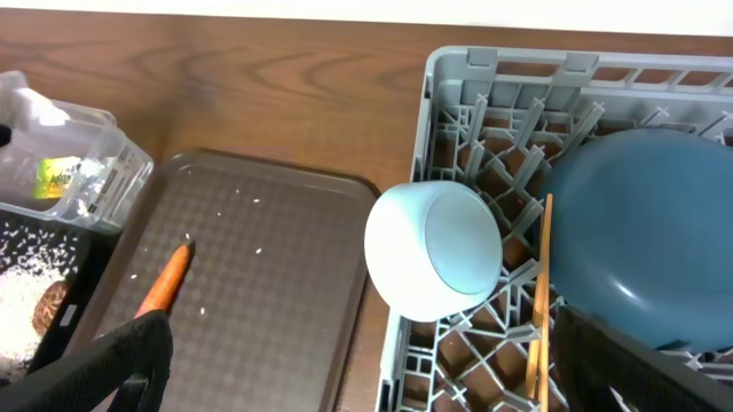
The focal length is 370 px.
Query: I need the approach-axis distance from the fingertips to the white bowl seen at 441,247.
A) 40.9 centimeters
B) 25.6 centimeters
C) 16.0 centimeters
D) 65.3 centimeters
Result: C) 16.0 centimeters
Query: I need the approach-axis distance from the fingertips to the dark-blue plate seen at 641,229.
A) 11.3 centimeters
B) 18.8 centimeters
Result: B) 18.8 centimeters
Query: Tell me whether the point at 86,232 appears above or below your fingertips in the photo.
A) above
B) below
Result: A) above
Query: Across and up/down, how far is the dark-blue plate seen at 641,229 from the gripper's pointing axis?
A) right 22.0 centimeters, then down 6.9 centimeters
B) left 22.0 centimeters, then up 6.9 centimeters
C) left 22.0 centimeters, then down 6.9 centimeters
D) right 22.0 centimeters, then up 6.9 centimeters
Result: A) right 22.0 centimeters, then down 6.9 centimeters
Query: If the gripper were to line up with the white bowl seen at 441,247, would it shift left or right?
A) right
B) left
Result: A) right
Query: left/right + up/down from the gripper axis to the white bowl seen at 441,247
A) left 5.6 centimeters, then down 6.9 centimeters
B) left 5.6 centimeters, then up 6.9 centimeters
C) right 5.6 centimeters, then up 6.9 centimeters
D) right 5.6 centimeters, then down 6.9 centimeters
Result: D) right 5.6 centimeters, then down 6.9 centimeters
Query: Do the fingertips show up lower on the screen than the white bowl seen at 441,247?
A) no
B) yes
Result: B) yes
